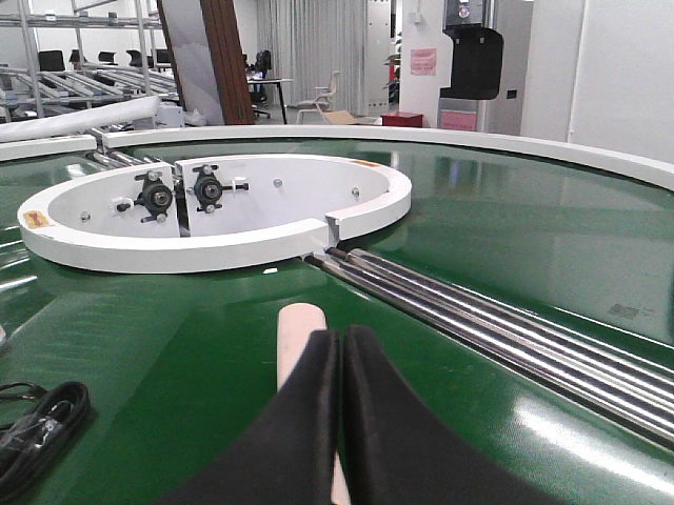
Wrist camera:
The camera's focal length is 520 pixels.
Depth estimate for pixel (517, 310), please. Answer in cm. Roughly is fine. 55 cm.
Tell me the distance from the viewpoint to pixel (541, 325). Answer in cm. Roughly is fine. 52 cm.
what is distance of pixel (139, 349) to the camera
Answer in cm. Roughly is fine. 48 cm.
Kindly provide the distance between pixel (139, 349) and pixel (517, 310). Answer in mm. 377 mm.
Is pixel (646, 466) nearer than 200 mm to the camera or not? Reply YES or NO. NO.
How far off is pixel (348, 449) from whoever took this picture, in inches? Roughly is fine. 4 in.
